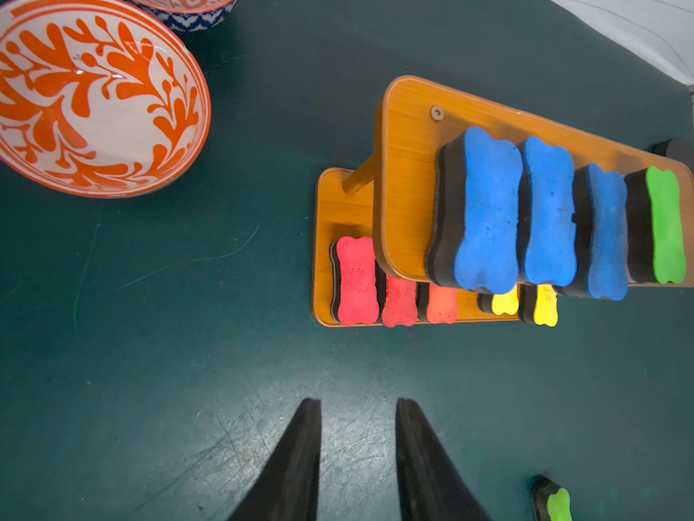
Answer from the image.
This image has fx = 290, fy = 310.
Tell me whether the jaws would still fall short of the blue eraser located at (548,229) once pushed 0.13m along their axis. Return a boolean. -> False
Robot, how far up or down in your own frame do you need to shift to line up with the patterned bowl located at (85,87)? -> Up: 0.092m
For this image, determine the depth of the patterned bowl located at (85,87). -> About 0.194m
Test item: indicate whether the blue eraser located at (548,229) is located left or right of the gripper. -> Right
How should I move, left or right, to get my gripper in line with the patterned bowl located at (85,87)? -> Left
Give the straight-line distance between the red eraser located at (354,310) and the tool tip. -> About 0.150m
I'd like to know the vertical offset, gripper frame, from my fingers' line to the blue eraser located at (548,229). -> Up: 0.032m
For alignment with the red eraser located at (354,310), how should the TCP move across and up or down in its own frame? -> Left: 0.005m, down: 0.063m
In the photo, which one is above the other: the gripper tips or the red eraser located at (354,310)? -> The red eraser located at (354,310)
